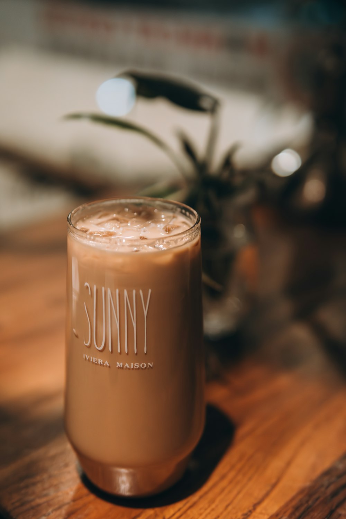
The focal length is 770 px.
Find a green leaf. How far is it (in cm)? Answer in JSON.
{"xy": [131, 128], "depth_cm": 51.0}
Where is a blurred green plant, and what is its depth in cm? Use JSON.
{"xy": [202, 168], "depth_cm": 54.7}
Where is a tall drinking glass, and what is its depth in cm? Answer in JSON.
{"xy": [133, 343], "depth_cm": 40.1}
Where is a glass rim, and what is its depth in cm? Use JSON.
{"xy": [133, 240], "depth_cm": 40.0}
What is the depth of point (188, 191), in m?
0.52
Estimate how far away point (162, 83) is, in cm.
52.3
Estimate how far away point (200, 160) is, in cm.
56.0
